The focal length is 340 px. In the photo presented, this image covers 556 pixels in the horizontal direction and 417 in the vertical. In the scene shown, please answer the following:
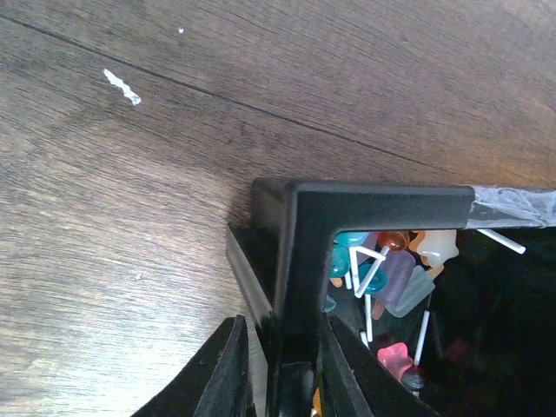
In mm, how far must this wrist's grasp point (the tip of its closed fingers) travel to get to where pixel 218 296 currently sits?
60

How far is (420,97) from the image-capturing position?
0.503 ft

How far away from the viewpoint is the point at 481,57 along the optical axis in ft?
0.518

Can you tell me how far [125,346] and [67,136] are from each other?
86 millimetres

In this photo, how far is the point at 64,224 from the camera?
0.124 meters

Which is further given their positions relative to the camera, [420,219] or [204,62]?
[204,62]

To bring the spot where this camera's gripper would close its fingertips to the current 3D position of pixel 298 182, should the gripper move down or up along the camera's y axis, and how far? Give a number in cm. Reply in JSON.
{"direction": "up", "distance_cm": 4.0}

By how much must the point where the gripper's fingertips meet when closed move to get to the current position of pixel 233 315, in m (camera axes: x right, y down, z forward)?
(-0.022, 0.012, 0.057)

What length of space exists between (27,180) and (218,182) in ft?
0.217

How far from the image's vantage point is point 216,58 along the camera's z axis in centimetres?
12.5

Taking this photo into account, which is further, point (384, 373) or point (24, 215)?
point (24, 215)

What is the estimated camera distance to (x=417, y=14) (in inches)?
5.66

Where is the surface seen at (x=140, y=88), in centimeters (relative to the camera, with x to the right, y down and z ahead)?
(-5.0, -4.4, 12.1)

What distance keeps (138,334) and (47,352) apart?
3.4 cm

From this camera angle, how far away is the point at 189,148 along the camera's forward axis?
5.13 inches

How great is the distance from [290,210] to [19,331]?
0.418 feet

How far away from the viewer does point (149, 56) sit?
4.69 inches

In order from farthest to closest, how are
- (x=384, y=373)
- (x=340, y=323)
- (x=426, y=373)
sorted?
(x=426, y=373) → (x=340, y=323) → (x=384, y=373)

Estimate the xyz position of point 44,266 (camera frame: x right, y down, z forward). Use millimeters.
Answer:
(-88, 20, 125)

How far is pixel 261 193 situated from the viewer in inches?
4.87

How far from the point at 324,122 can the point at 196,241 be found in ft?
0.238

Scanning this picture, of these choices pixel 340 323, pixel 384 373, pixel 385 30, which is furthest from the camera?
pixel 385 30

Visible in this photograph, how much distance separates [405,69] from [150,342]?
0.161 metres

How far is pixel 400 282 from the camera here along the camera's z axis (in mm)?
157

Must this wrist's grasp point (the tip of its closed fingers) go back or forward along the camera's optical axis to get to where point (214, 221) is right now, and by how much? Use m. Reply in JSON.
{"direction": "forward", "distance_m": 0.045}

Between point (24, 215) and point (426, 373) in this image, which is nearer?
point (24, 215)

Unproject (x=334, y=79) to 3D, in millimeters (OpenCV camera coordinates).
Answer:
(22, -54, 140)
